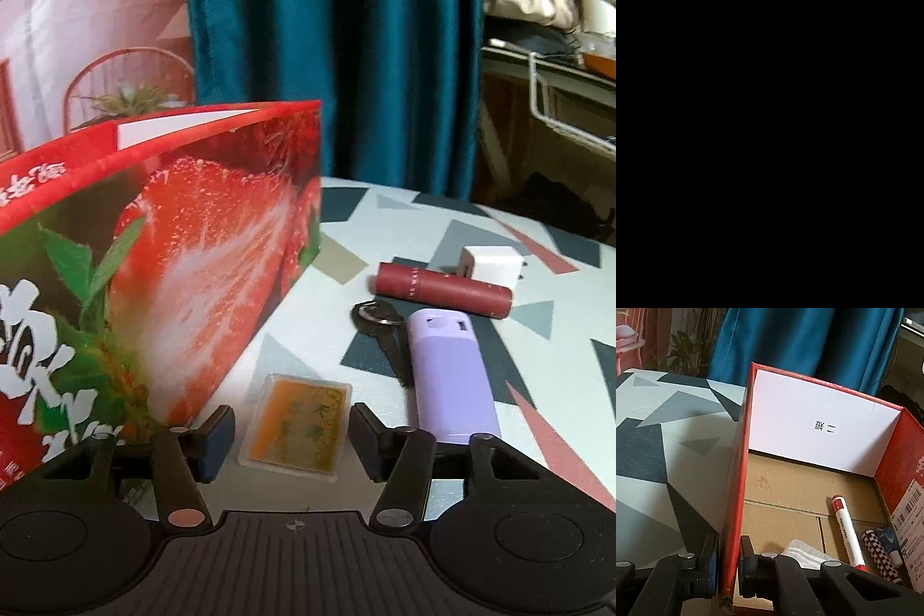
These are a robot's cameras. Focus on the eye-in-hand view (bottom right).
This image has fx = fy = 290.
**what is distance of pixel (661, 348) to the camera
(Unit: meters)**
0.911

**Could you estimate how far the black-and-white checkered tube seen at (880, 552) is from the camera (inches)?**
11.7

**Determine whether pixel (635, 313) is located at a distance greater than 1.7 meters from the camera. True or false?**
False.

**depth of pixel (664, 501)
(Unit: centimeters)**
28.2

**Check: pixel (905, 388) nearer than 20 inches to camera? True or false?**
False.

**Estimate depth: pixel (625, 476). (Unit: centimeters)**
29.1

